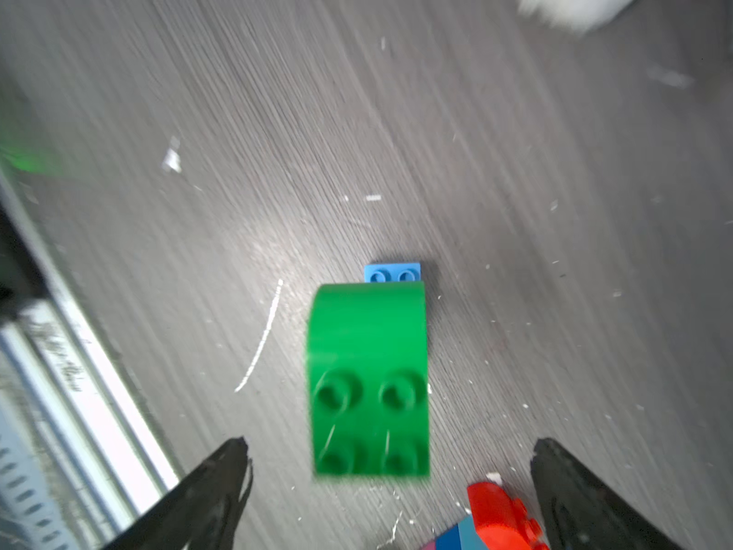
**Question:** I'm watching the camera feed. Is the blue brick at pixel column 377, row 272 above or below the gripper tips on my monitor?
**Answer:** In the frame, the blue brick at pixel column 377, row 272 is above the gripper tips.

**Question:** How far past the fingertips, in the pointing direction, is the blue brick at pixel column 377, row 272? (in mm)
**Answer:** 93 mm.

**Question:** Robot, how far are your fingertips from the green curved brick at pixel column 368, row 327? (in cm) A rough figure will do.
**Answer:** Around 4 cm, I'd say.

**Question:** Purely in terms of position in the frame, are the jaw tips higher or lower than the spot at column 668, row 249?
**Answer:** The jaw tips are lower in the frame.

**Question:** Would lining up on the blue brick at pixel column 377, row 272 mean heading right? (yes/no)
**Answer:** No.

